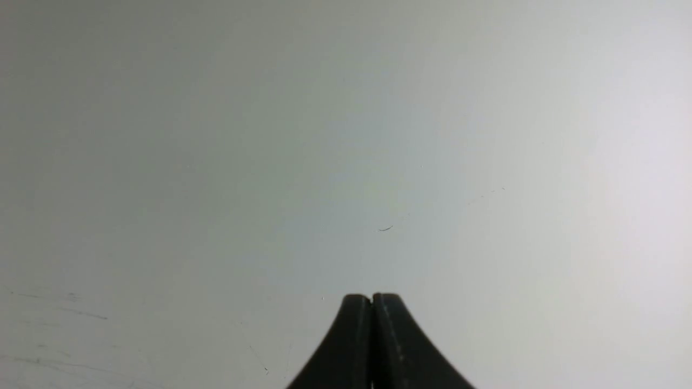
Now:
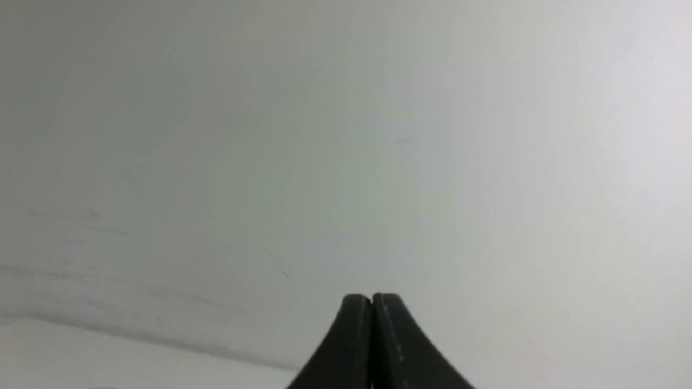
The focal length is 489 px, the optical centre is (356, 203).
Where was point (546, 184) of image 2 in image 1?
[520, 278]
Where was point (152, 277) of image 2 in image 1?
[123, 360]
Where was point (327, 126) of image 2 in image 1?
[310, 214]
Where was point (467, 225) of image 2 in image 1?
[444, 315]
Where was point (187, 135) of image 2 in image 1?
[172, 217]
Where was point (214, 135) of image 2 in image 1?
[200, 218]
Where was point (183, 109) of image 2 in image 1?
[171, 192]
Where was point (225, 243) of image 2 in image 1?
[202, 327]
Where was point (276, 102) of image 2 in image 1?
[262, 189]
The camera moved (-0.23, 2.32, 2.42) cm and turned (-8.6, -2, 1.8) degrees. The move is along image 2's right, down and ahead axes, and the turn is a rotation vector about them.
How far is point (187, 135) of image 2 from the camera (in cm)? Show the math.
In image 1: (172, 217)
Lens distortion: small
Corrected for the turn = (172, 217) rotated by (8.6, 2, -1.8) degrees = (190, 149)
Parallax in y = 149 − 135 = 14 px
Pixels from centre = 149 − 203 = -54 px
Depth = (focal length × move down − pixels from centre × move ahead) / parallax = (489 × 2.32 − (-54) × 2.42) / 14 = (1134.48 − (-130.68)) / 14 = 1265.16 / 14 = 90.4 cm
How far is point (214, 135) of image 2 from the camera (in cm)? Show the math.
In image 1: (200, 218)
Lens distortion: small
Corrected for the turn = (200, 218) rotated by (8.6, 2, -1.8) degrees = (217, 149)
Parallax in y = 149 − 135 = 14 px
Pixels from centre = 149 − 203 = -54 px
Depth = (focal length × move down − pixels from centre × move ahead) / parallax = (489 × 2.32 − (-54) × 2.42) / 14 = (1134.48 − (-130.68)) / 14 = 1265.16 / 14 = 90.4 cm
